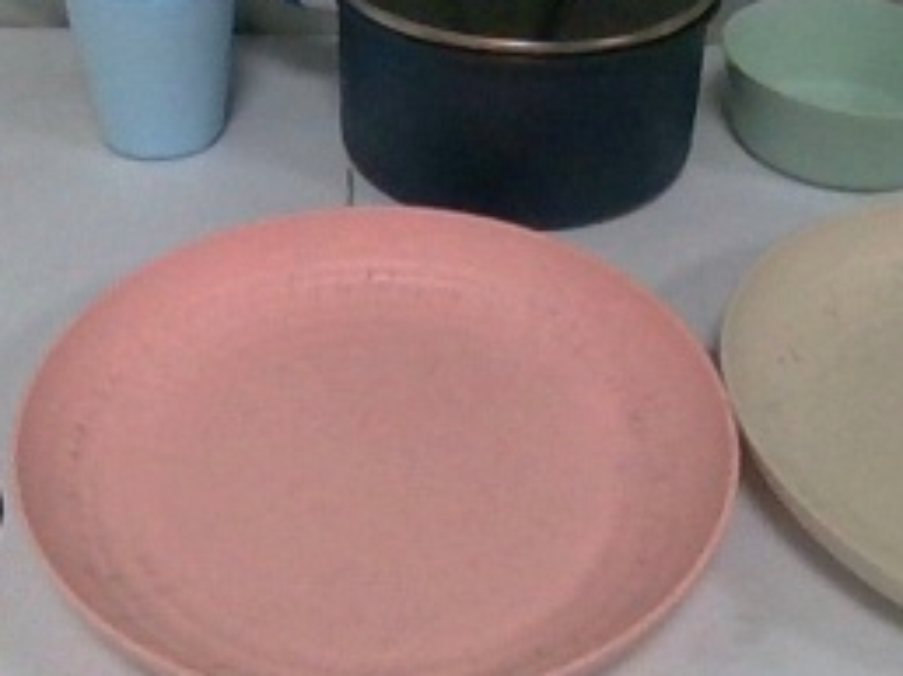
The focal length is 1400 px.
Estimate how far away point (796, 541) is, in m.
0.439
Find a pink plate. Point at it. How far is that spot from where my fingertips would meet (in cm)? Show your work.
Where the fingertips would meet: at (527, 434), depth ≈ 10.2 cm
Pink plate: at (372, 467), depth ≈ 46.4 cm
Ahead = object depth − fingertip depth = 46.4 − 10.2 = 36.2 cm
Right of the fingertips ≈ -2.0 cm
Down from the fingertips ≈ 8.7 cm
Straight-line distance = √(ahead² + right² + down²) = √(36.2² + (-2.0)² + 8.7²) = 37.3 cm
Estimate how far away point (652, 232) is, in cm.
59.0
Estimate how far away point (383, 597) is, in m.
0.416
